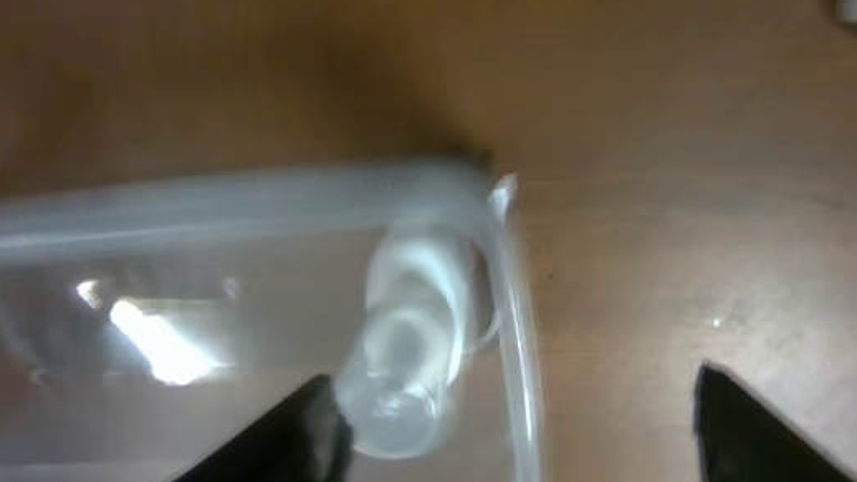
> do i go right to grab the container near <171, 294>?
No
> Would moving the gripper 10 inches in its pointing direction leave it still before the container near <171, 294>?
No
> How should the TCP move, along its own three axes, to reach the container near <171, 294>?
7.2 inches to the left / 3.8 inches down / 7.0 inches forward
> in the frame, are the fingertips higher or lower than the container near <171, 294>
Lower
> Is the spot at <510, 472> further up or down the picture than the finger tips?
Down
